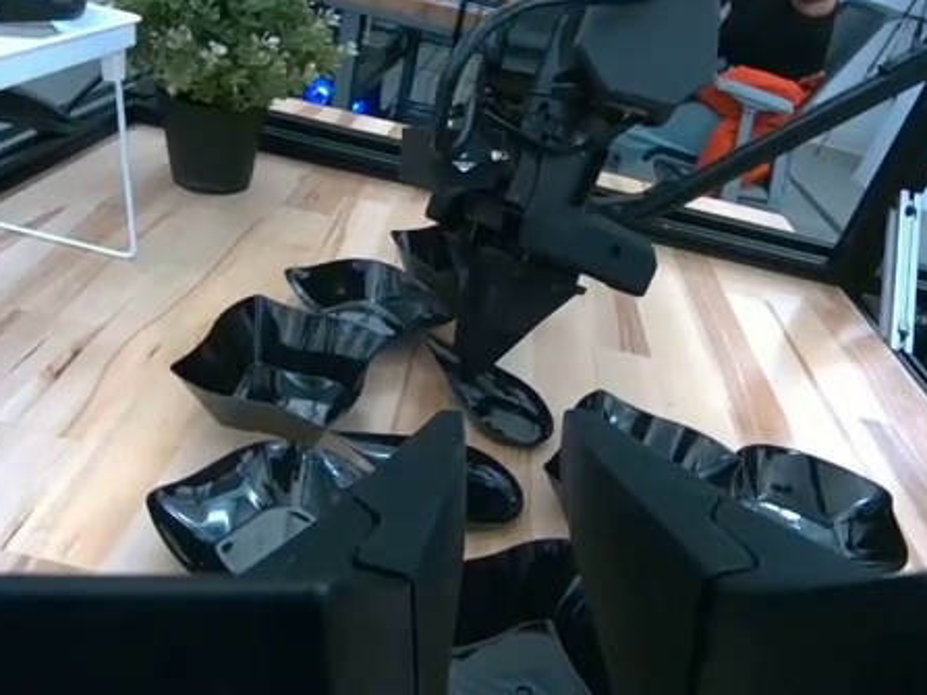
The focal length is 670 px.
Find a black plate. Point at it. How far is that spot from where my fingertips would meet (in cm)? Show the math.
Where the fingertips would meet: at (518, 445), depth ≈ 11.0 cm
Black plate: at (274, 370), depth ≈ 38.2 cm
Ahead = object depth - fingertip depth = 38.2 - 11.0 = 27.2 cm
Right of the fingertips ≈ -11.3 cm
Down from the fingertips ≈ 0.5 cm
Straight-line distance = √(ahead² + right² + down²) = √(27.2² + (-11.3)² + 0.5²) = 29.5 cm
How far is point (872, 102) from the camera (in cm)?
57.3
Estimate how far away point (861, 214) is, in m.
0.632
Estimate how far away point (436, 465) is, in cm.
8.4
